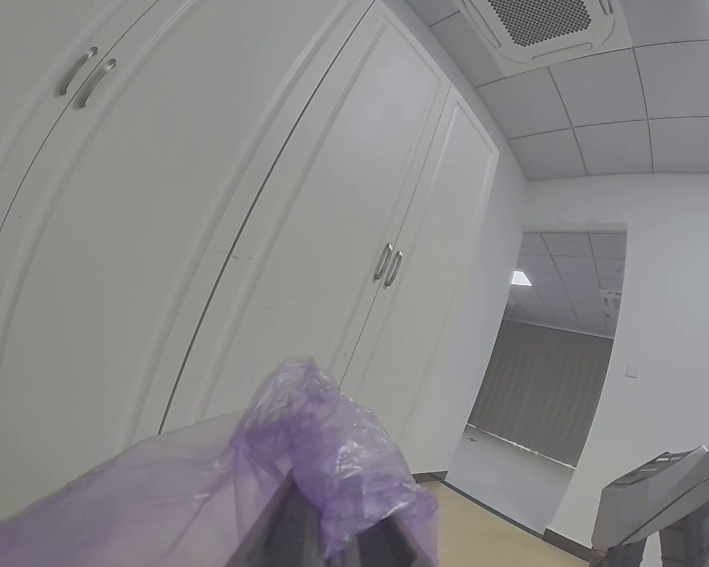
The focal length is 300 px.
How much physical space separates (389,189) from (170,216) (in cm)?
55.6

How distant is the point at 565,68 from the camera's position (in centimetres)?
155.5

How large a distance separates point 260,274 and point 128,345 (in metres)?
0.29

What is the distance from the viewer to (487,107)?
7.275 feet

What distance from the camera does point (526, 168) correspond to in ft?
8.74

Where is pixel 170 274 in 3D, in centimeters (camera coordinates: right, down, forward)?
(-33.3, -1.9, 49.4)

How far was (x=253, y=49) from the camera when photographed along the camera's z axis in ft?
1.78

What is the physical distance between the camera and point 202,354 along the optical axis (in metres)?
0.54

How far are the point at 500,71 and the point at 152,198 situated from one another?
2.42 metres

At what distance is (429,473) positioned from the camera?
212.9cm

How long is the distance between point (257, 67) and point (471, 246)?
895mm

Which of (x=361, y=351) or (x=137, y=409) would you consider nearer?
(x=137, y=409)

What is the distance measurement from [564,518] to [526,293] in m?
4.49

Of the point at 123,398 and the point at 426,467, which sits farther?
the point at 426,467

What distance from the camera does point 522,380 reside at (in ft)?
20.26

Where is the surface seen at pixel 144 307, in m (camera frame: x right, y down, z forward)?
(-0.374, 0.040, 0.466)

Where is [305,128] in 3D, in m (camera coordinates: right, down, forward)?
(-0.106, -0.351, 0.642)

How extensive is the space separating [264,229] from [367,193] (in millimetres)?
295

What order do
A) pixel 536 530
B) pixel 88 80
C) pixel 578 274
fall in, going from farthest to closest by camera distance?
pixel 578 274
pixel 536 530
pixel 88 80

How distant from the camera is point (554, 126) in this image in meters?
2.06

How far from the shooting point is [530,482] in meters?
2.97

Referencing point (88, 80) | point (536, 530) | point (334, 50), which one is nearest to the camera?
point (88, 80)

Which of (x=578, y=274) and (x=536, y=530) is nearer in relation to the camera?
(x=536, y=530)
